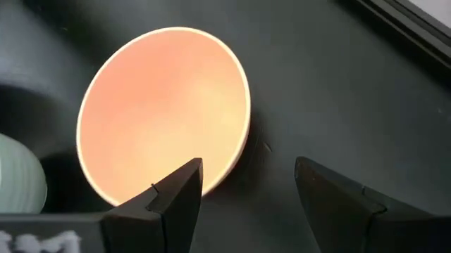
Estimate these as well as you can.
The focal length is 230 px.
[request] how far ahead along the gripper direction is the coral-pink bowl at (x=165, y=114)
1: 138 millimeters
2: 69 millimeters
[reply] 1
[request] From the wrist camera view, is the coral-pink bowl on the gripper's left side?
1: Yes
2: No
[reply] 1
